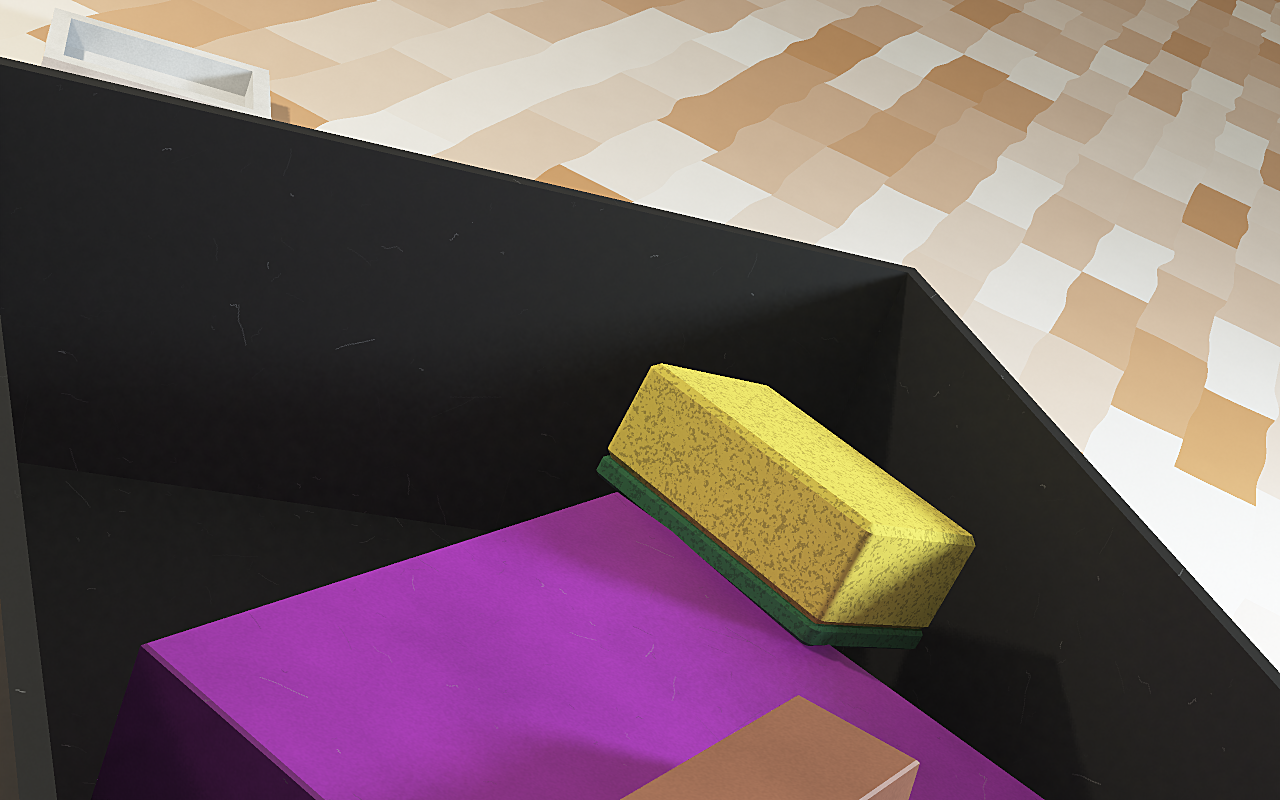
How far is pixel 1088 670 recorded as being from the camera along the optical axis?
542 mm

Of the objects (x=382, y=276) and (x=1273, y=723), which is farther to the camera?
(x=382, y=276)

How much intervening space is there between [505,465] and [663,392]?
10.3 centimetres

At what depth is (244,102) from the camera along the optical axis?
2.965ft

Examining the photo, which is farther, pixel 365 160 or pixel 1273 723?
pixel 365 160

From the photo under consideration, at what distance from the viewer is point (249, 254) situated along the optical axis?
1.889 feet

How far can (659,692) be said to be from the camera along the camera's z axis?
1.551ft

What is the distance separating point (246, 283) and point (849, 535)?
190 millimetres

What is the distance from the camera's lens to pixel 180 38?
0.95m

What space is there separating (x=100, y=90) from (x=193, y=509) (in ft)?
0.42

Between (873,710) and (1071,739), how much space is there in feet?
0.24

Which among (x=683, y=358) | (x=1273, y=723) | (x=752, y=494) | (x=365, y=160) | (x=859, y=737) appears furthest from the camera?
(x=683, y=358)

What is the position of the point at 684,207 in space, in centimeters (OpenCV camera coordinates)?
(2.2, -9.5, 100.8)

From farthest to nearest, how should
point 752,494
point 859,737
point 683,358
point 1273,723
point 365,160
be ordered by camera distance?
point 683,358
point 365,160
point 752,494
point 1273,723
point 859,737

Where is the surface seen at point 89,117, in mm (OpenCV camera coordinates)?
(-145, -74, 541)

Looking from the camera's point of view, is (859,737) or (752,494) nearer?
(859,737)

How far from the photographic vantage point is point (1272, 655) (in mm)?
798

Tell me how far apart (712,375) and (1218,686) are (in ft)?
0.53

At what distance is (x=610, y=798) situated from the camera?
43.0 centimetres

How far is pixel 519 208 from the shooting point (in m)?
0.59

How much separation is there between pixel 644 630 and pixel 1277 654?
1.298ft

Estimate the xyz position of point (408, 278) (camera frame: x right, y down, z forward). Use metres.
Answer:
(-0.067, -0.035, 0.595)

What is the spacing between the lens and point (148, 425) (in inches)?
23.38
